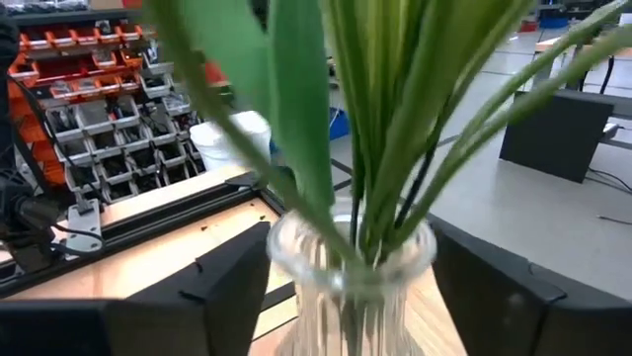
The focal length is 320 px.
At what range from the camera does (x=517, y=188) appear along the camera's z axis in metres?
2.106

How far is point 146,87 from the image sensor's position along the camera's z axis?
6.087 ft

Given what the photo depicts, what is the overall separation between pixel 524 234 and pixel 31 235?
2.003m

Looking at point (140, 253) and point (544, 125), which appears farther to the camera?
point (544, 125)

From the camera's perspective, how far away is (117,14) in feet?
5.520

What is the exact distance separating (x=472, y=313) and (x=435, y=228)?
28mm

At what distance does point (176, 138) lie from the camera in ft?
6.636

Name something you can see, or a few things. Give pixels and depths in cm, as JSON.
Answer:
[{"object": "flowers", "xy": [396, 109], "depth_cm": 7.6}, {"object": "vase", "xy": [352, 287], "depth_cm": 8.8}]

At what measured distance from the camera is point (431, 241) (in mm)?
94

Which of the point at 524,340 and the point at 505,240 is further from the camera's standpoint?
the point at 505,240

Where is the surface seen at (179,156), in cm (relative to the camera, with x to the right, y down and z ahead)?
(-90.1, -15.0, 207.7)

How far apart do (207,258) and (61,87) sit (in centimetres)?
218.5

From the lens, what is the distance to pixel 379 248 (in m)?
0.091

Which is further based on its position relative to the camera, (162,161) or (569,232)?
(162,161)

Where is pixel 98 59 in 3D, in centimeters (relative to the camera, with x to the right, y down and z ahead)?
(-119.8, -65.3, 173.1)

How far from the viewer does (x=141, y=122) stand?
6.246 ft

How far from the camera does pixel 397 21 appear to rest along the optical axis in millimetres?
70

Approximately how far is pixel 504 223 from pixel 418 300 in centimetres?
169.4
